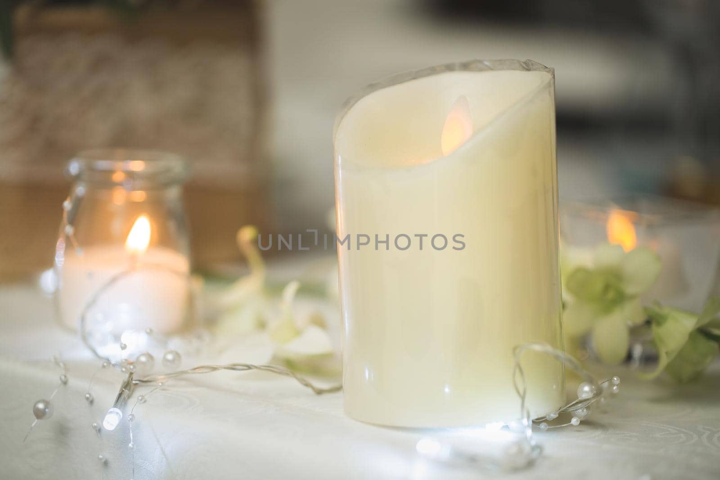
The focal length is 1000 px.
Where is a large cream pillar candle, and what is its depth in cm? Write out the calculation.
Pixel: (487, 253)
Endpoints: (441, 426), (461, 63)
Apparent size = sqrt((461 - 441)^2 + (426 - 63)^2) = 364 px
Actual size: about 11.3 cm
Distance from the camera = focal length * actual size / apparent size = 1000 * 11.3 / 364 = 31.0 cm
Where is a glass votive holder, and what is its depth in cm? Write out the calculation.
Pixel: (124, 247)
Endpoints: (118, 345), (129, 150)
Apparent size = sqrt((129 - 118)^2 + (345 - 150)^2) = 195 px
Actual size: about 8.6 cm
Distance from the camera = focal length * actual size / apparent size = 1000 * 8.6 / 195 = 44.1 cm
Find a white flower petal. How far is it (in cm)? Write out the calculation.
Pixel: (307, 344)
Endpoints: (275, 353), (330, 338)
Apparent size = sqrt((330 - 275)^2 + (353 - 338)^2) = 57 px
Actual size: about 2.2 cm
Distance from the camera = focal length * actual size / apparent size = 1000 * 2.2 / 57 = 38.6 cm
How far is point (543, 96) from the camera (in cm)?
31.0
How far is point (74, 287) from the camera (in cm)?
43.3
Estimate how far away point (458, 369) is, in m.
0.307
